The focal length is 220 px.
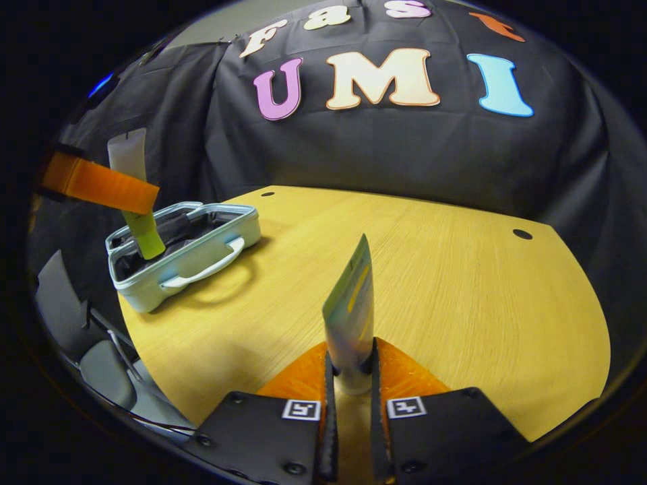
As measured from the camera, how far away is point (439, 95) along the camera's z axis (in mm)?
424

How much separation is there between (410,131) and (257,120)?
660mm

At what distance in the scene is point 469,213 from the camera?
51.1 cm

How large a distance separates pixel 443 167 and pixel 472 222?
0.719ft

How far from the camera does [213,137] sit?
955mm

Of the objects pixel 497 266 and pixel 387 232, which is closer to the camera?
pixel 497 266

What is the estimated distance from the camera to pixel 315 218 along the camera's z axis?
1.793 feet

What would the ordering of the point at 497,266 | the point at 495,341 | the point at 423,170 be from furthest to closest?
the point at 423,170
the point at 497,266
the point at 495,341

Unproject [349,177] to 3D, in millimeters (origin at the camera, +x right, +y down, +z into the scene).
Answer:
(87, -260, 722)

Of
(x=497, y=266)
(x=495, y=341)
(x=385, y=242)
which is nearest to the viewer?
(x=495, y=341)

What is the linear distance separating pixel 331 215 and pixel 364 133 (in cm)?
34.8

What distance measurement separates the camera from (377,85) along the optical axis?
0.497 m

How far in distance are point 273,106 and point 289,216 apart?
1.949 ft

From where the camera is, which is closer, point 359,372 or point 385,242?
point 359,372

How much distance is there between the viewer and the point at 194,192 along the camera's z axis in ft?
3.276

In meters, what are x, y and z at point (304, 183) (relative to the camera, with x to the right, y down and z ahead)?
(-0.081, -0.268, 0.835)

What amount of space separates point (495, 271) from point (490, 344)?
0.175m

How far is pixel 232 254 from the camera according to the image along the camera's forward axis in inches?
13.46

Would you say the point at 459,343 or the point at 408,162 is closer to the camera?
the point at 459,343

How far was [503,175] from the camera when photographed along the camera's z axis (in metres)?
0.439

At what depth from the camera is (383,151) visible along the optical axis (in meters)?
0.613

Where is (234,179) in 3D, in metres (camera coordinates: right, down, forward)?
(-0.487, -0.380, 1.042)

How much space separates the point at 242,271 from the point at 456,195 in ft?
2.060
